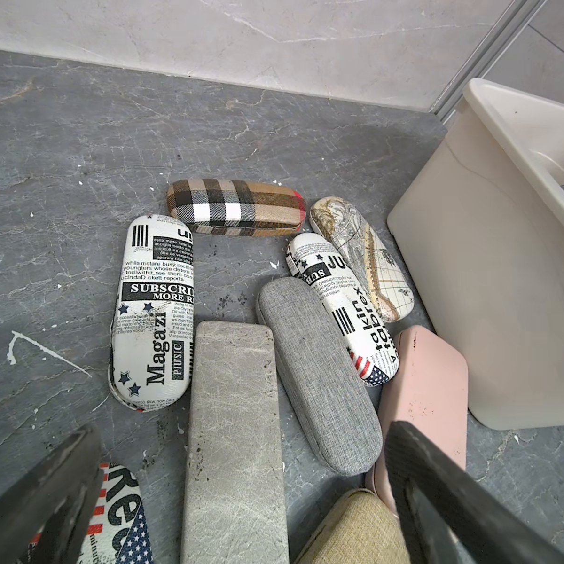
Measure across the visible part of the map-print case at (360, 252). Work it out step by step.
Real size ≈ 15.9 cm
Edges: (320, 198), (408, 315)
Size in pixels = sqrt((408 - 320)^2 + (315 - 198)^2) = 146 px
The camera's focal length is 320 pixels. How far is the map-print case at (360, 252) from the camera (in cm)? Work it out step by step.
Depth = focal length * real size / size in pixels = 320 * 15.9 / 146 = 34.8 cm
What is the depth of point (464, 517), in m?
0.063
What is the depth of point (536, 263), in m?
0.254
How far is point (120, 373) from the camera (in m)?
0.224
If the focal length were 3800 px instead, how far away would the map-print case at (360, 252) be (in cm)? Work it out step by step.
Depth = focal length * real size / size in pixels = 3800 * 15.9 / 146 = 413.8 cm
